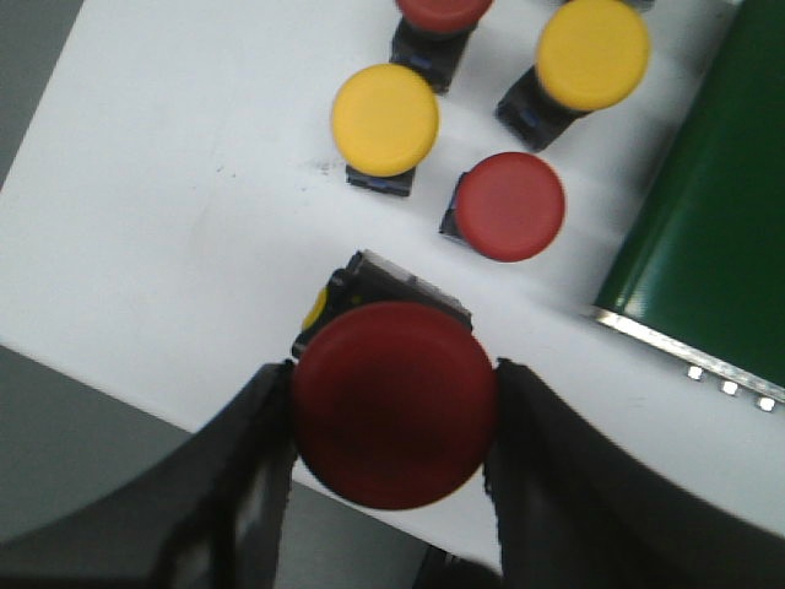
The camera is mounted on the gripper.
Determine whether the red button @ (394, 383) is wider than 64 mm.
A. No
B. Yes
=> A
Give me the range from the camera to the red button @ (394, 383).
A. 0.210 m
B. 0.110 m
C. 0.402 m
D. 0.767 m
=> B
